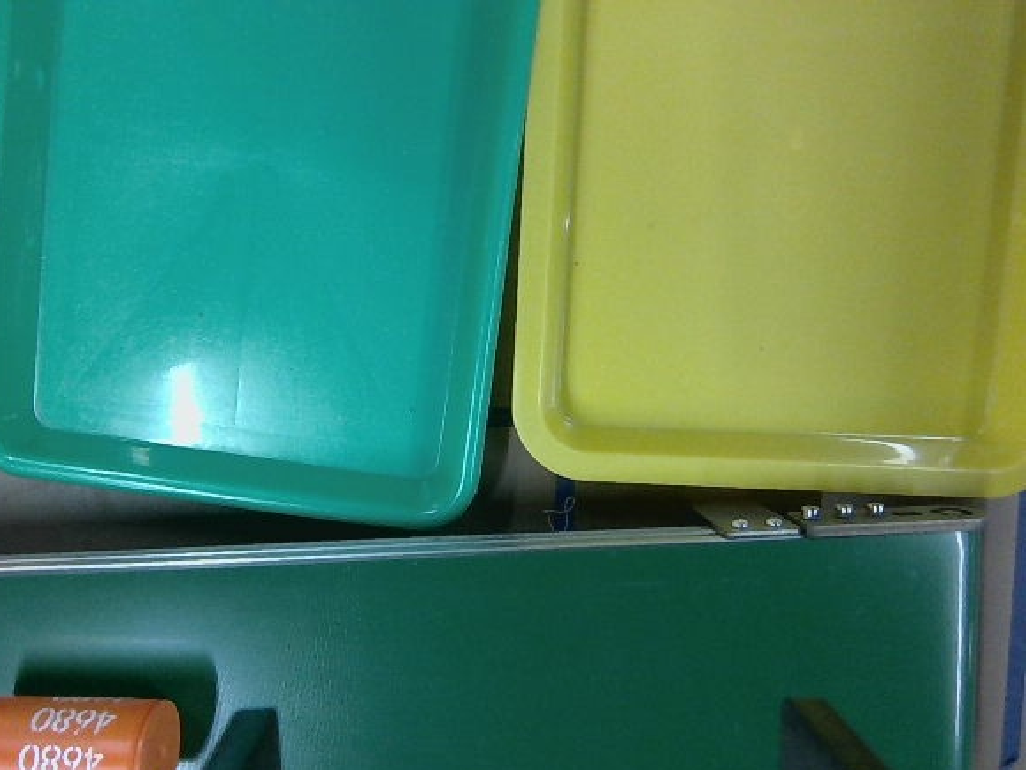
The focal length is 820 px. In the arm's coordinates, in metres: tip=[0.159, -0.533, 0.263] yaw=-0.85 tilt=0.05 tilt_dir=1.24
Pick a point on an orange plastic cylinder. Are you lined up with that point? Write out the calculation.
Orange plastic cylinder: at (41, 753)
Spot straight below the gripper: (501, 502)
Error right in the image ≈ -0.192 m
Error up in the image ≈ -0.084 m
Image right, in the arm's axes = (cos(yaw), sin(yaw)) = (cos(-0.85), sin(-0.85)) = (0.660, -0.751)
Image up, in the arm's axes = (-sin(yaw), cos(yaw)) = (0.751, 0.660)
Move = error right * image right + error up * image up = -0.192 * (0.660, -0.751) + (-0.084) * (0.751, 0.660) = (-0.190, 0.089) m
New position = tip + move = (0.159, -0.533) + (-0.190, 0.089) = (-0.031, -0.444) m
Distance to move = sqrt((-0.190)^2 + 0.089^2) = 0.210 m
Lined up (within 0.02 m)? 0.210 >= 0.02, so no
